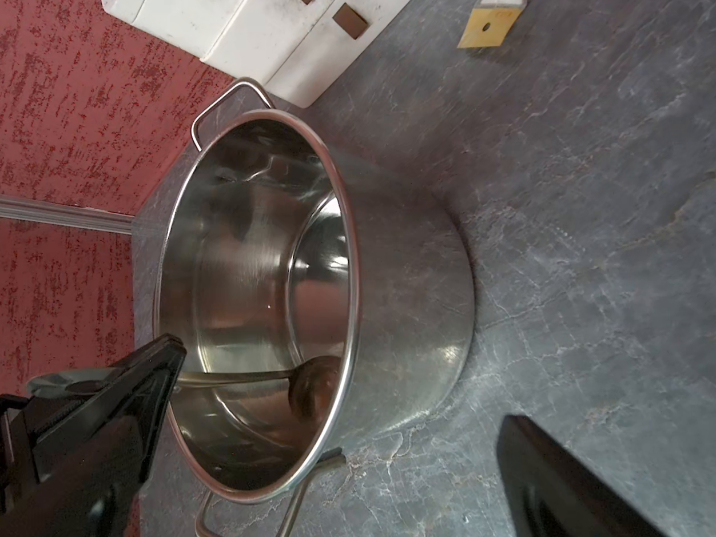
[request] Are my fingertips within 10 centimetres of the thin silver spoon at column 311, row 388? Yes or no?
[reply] No
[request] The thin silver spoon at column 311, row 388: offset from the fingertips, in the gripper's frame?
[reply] 0.5 centimetres left / 24.1 centimetres down / 23.0 centimetres forward
